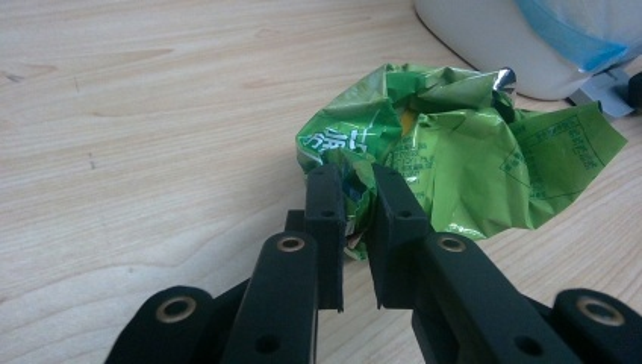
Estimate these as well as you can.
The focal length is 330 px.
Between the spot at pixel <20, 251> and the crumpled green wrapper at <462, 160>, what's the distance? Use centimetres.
19.1

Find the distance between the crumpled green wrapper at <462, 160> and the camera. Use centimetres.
12.7

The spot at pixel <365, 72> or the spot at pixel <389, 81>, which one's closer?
spot at pixel <389, 81>

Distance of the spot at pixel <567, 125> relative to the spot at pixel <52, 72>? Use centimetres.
27.7

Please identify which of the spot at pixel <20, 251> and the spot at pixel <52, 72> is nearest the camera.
spot at pixel <20, 251>

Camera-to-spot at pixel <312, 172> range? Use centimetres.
10.3

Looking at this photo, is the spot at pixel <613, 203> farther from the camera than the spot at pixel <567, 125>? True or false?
True

